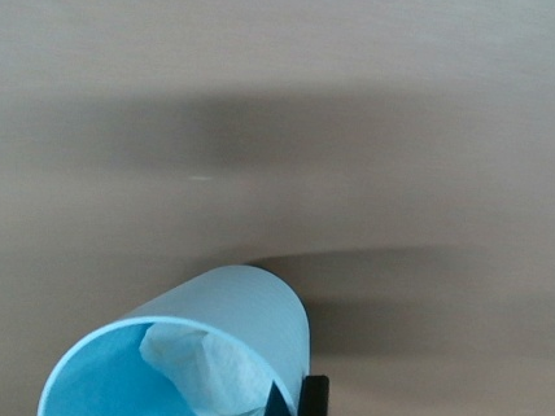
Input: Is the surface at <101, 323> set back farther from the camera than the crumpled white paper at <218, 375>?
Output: yes
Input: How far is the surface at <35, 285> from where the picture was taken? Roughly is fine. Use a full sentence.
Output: From where the picture was taken, the surface at <35, 285> is about 0.25 m away.
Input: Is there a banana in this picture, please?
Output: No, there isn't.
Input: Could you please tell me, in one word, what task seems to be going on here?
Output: Grasping
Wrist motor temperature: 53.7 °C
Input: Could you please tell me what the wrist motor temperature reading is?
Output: The wrist motor temperature is 53.7 °C.
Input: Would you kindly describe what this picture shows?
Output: A light blue cup with crumpled white paper inside sits at the bottom of the view, next to dark gripper tips, against a plain greyish-brown surface with soft shadows.
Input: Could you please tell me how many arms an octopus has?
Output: Eight arms
